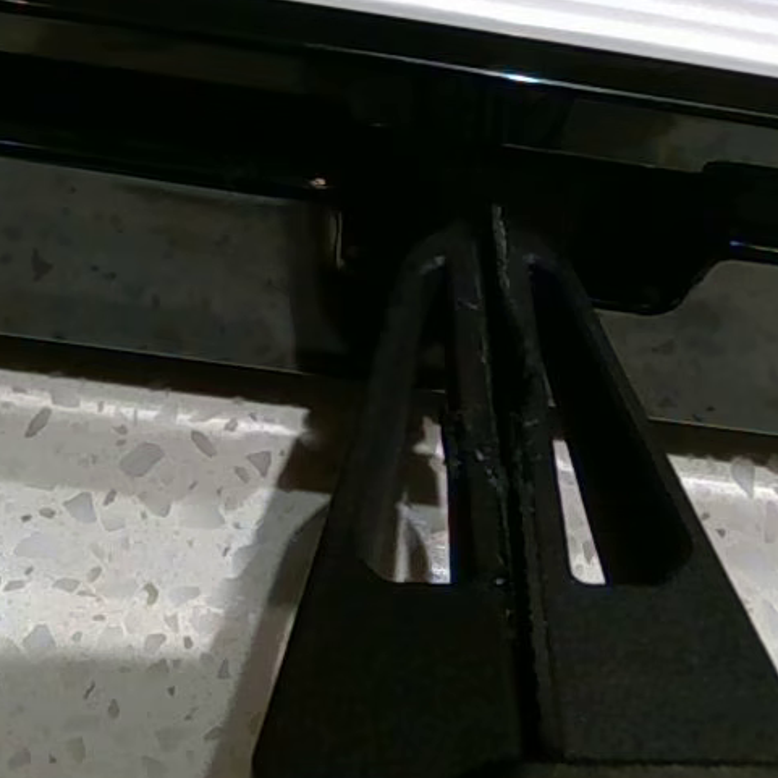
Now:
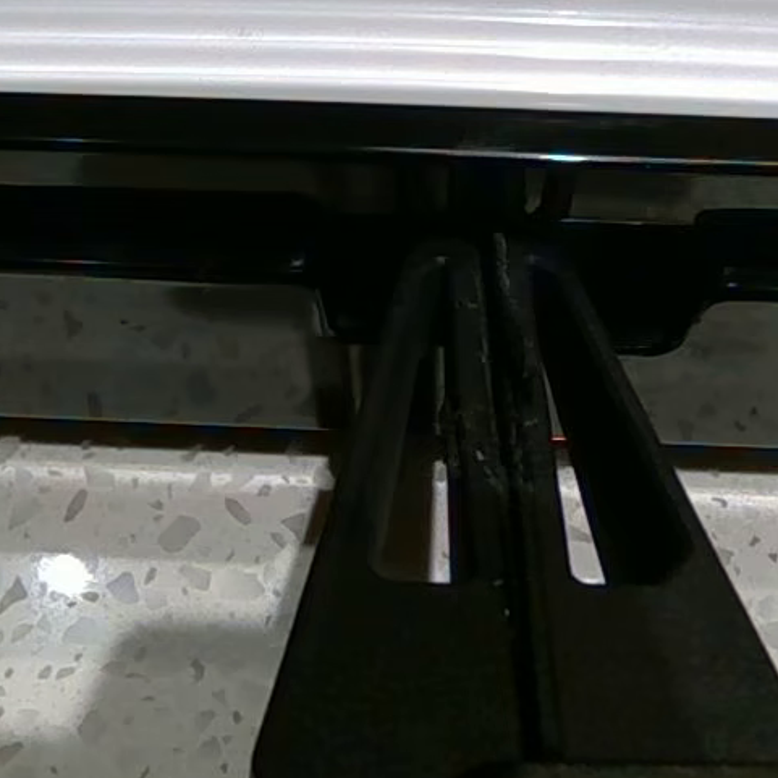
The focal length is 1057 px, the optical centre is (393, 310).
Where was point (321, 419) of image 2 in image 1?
[301, 360]
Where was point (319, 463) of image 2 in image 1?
[297, 413]
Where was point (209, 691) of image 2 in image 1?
[161, 615]
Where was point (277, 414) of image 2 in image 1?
[256, 345]
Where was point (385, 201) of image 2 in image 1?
[407, 119]
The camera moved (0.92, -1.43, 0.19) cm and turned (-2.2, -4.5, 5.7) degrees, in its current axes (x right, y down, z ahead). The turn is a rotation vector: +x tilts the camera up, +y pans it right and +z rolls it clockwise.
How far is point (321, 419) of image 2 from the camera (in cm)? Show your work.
In image 1: (301, 360)
Lens distortion: small
With the camera's turn undone = (301, 360) rotated by (2.2, 4.5, -5.7) degrees = (388, 324)
Parallax in y = 324 − 419 = -95 px
Pixels from centre = 324 − 310 = 14 px
Depth = (focal length × move down − pixels from centre × move ahead) ÷ parallax = (1057 × (-1.43) − 14 × 0.19) ÷ (-95) = (-1511.51 − 2.66) ÷ (-95) = -1514.17 ÷ (-95) = 15.9 cm
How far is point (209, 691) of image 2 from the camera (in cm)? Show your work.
In image 1: (161, 615)
Lens distortion: small
With the camera's turn undone = (161, 615) rotated by (2.2, 4.5, -5.7) degrees = (277, 585)
Parallax in y = 585 − 691 = -106 px
Pixels from centre = 585 − 310 = 275 px
Depth = (focal length × move down − pixels from centre × move ahead) ÷ parallax = (1057 × (-1.43) − 275 × 0.19) ÷ (-106) = (-1511.51 − 52.25) ÷ (-106) = -1563.76 ÷ (-106) = 14.8 cm
